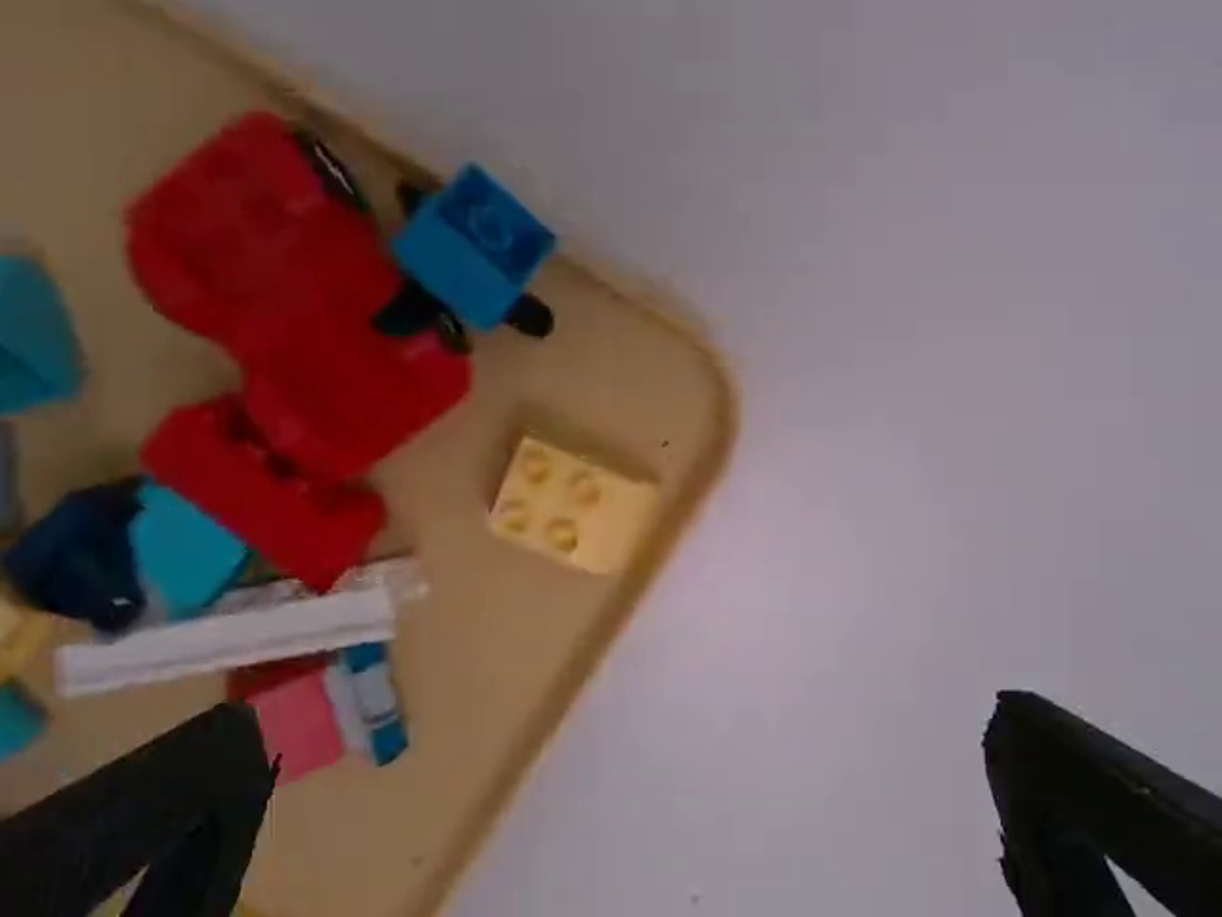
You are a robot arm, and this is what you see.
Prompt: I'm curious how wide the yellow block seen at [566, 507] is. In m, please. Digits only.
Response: 0.033

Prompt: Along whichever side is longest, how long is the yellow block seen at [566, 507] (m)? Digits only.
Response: 0.046

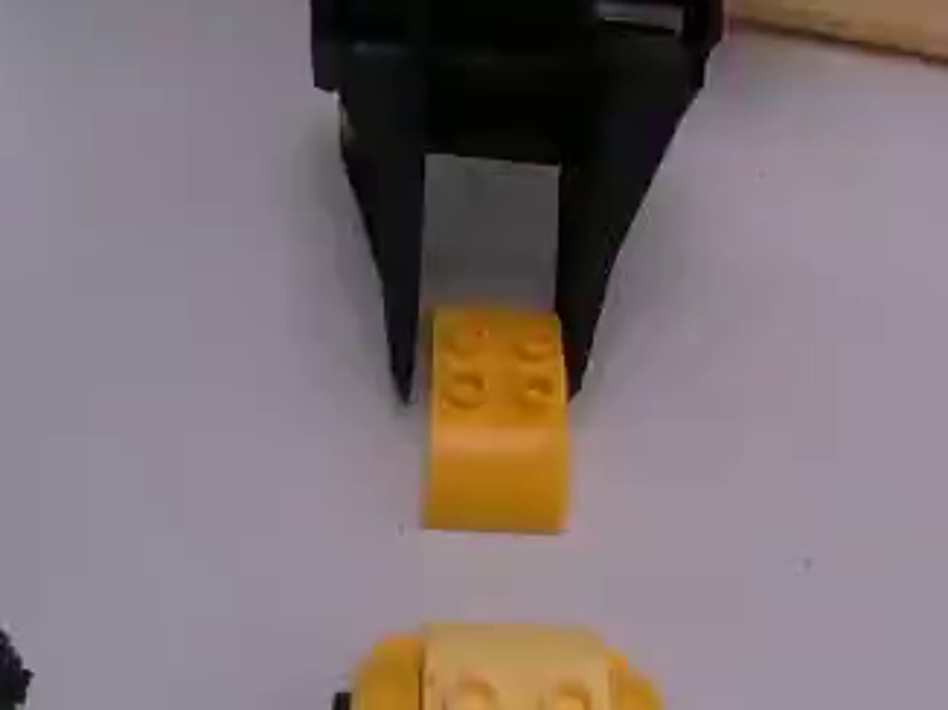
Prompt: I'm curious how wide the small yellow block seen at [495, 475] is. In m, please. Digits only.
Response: 0.030

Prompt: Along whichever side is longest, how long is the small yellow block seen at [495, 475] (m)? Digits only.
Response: 0.053

